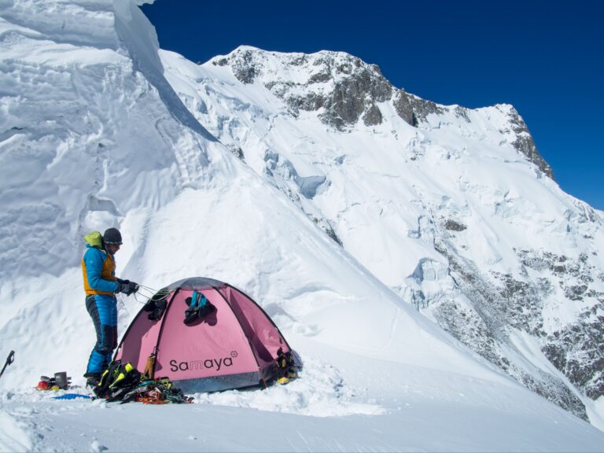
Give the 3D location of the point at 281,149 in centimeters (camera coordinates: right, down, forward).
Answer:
(-313, -1151, 6288)

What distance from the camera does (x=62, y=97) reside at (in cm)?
792

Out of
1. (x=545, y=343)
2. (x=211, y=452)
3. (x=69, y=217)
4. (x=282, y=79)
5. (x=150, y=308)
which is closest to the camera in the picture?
(x=211, y=452)

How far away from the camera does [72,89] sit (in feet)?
26.6

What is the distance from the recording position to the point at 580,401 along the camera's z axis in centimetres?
5591

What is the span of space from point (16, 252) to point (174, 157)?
3.71 m

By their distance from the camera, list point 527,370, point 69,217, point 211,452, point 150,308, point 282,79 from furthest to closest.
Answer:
point 282,79, point 527,370, point 69,217, point 150,308, point 211,452

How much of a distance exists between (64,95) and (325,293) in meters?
6.23

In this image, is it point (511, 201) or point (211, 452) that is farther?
point (511, 201)

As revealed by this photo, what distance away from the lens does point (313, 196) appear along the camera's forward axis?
61.6m

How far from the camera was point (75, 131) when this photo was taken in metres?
7.98

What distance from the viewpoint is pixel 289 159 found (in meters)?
62.2

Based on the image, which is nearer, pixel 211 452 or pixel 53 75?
pixel 211 452

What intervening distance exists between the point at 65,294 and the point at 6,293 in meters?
0.79

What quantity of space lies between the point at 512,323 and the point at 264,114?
5130cm

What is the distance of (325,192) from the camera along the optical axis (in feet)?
204

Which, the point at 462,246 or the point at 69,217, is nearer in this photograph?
the point at 69,217

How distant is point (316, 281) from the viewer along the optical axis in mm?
7910

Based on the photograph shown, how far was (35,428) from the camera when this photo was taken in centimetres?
257

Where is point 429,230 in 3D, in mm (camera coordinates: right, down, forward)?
(19097, 529, 62594)

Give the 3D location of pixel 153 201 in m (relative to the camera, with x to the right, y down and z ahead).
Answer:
(-3.07, -0.51, 8.68)

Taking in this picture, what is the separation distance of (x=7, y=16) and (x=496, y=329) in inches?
2608

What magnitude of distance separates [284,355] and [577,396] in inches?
2666
